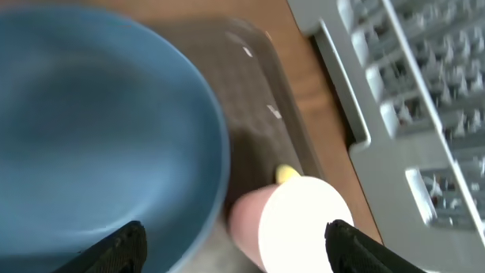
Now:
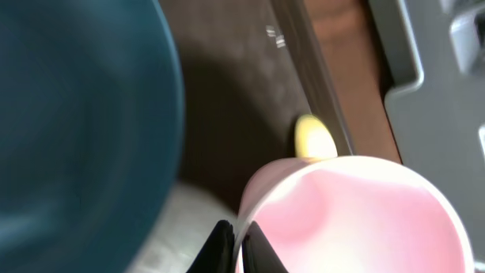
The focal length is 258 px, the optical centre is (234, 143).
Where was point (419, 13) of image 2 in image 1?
[363, 100]
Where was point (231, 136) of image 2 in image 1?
[245, 174]
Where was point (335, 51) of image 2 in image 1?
[313, 120]
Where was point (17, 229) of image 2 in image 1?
[117, 225]
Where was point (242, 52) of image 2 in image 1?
[253, 121]
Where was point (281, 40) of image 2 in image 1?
[278, 113]
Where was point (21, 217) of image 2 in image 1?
[120, 218]
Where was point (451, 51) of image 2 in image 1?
[383, 124]
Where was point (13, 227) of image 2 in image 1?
[116, 224]
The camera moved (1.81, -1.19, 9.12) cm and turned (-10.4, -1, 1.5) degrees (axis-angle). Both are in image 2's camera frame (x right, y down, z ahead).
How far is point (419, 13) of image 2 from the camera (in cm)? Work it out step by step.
Same point in image 1: (363, 100)
Lens distortion: small
With the camera's turn undone = (363, 100) rotated by (10.4, 1, -1.5) degrees = (373, 45)
Shift in x = 373 - 419 = -46 px
Pixels from centre = 373 - 234 = 139 px
Depth = (focal length × move right - pixels from centre × move ahead) / shift = (258 × 1.81 - 139 × 9.12) / (-46) = (466.98 - 1267.68) / (-46) = -800.7 / (-46) = 17.4 cm
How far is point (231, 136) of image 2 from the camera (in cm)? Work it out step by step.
Same point in image 1: (245, 174)
Lens distortion: small
With the camera's turn undone = (245, 174) rotated by (10.4, 1, -1.5) degrees = (250, 127)
Shift in x = 250 - 231 = 19 px
Pixels from centre = 250 - 234 = 16 px
Depth = (focal length × move right - pixels from centre × move ahead) / shift = (258 × 1.81 - 16 × 9.12) / 19 = (466.98 - 145.92) / 19 = 321.06 / 19 = 16.9 cm
